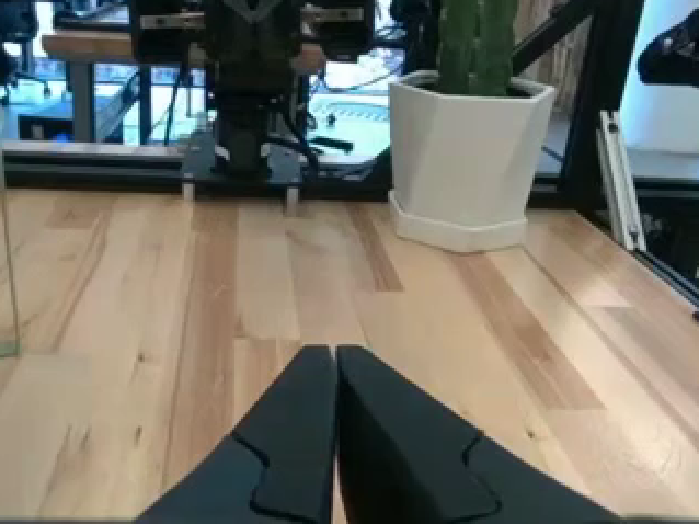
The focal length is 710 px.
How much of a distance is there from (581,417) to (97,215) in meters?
0.472

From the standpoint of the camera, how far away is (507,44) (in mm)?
648

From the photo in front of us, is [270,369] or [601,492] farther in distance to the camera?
[270,369]

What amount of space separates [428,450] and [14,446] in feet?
1.155

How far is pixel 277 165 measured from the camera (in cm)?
78.2

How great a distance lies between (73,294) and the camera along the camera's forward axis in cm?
52.2

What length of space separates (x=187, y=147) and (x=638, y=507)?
2.003ft

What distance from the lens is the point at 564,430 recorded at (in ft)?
1.416

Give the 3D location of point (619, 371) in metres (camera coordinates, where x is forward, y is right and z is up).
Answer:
(0.501, 0.180, -0.074)

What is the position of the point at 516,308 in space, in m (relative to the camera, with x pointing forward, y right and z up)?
(0.576, 0.129, -0.036)

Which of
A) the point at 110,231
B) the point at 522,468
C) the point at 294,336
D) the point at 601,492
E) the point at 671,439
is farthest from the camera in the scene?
the point at 110,231

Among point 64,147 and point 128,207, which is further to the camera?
point 64,147

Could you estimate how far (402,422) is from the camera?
0.078 meters

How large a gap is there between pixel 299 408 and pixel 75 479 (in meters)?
0.308

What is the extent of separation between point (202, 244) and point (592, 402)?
34.7cm

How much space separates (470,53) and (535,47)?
0.135 metres

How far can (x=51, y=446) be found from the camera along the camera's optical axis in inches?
14.30

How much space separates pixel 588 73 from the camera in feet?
2.543

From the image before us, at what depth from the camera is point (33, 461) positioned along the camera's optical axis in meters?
0.351

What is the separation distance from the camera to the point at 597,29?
2.470 ft

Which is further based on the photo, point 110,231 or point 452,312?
point 110,231

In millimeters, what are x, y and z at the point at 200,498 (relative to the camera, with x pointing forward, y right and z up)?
(62, -13, -21)

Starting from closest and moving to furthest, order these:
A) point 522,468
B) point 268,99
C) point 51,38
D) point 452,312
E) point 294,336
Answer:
1. point 522,468
2. point 294,336
3. point 452,312
4. point 268,99
5. point 51,38
